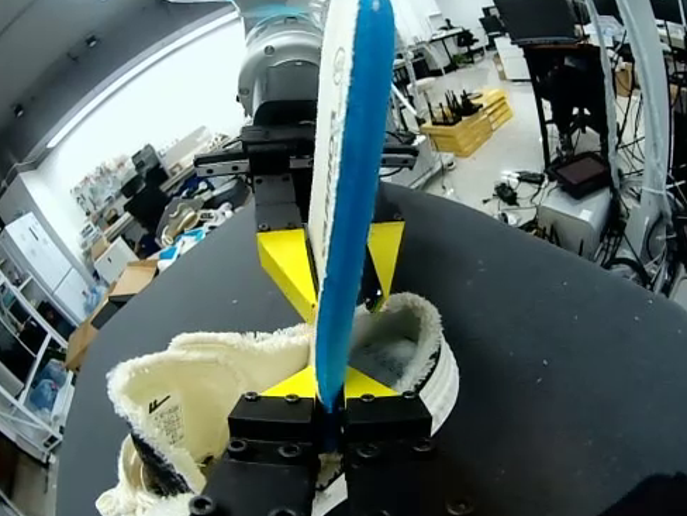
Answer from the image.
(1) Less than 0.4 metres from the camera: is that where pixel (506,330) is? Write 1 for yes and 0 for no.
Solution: 1
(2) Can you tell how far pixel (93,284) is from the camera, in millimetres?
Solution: About 3208 millimetres.
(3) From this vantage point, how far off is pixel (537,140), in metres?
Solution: About 1.741 metres.
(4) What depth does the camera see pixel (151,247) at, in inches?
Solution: About 146.7 inches.
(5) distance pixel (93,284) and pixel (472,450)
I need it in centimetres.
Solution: About 483.4 centimetres.
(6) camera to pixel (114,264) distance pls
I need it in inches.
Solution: About 116.8 inches.
